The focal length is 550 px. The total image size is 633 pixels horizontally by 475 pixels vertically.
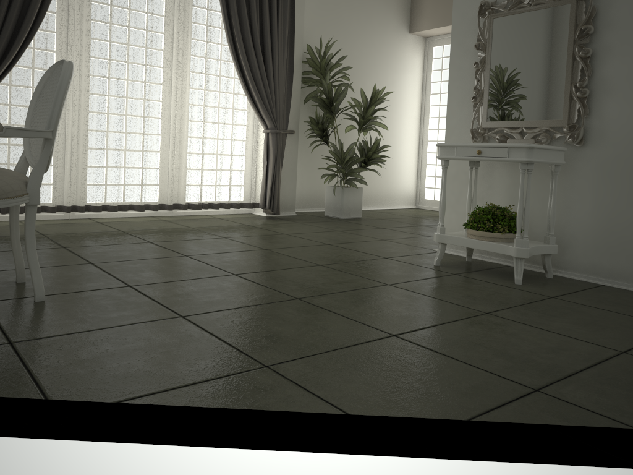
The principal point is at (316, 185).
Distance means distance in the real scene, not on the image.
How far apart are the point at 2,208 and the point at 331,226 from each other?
9.38ft

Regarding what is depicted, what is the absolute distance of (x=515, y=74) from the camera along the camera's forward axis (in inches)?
143

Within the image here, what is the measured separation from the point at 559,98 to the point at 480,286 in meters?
1.32

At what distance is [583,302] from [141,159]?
3.84 metres

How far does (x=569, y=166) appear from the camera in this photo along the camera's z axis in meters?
3.42

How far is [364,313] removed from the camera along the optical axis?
2.38 meters

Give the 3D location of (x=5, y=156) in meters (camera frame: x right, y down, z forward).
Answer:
(-2.49, -0.24, 4.37)

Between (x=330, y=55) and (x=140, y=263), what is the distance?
4.10m

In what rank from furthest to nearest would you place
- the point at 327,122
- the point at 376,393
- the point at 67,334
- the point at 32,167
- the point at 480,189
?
the point at 327,122 → the point at 480,189 → the point at 32,167 → the point at 67,334 → the point at 376,393

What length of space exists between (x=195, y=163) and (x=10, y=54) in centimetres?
187

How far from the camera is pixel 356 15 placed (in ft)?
23.3

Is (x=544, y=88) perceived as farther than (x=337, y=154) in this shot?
No

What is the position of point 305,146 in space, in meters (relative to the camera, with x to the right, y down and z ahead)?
(-0.14, -0.48, 6.73)

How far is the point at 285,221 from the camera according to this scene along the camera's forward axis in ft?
18.5

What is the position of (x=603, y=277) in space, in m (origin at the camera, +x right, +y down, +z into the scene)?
(1.71, 0.55, 3.26)

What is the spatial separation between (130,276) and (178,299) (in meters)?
0.55

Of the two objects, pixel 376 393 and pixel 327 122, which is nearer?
pixel 376 393

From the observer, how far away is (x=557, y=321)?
2405 mm

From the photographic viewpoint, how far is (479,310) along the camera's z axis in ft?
8.26

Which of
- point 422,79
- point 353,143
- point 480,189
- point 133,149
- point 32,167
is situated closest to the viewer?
point 32,167

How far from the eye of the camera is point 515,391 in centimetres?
163

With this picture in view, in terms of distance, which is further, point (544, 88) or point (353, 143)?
point (353, 143)

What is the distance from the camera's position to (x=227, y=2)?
538 centimetres
